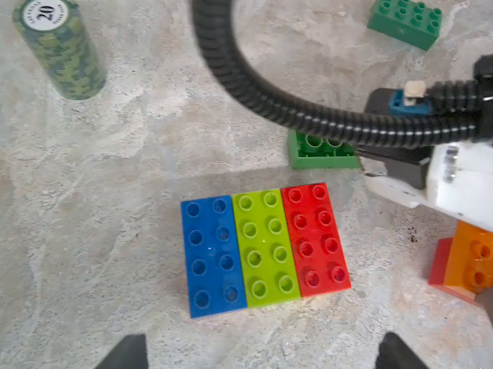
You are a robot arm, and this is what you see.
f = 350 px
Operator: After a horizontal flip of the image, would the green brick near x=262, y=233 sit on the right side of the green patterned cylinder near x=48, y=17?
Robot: no
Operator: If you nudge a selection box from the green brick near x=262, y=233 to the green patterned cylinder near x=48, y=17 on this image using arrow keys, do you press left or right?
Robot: left
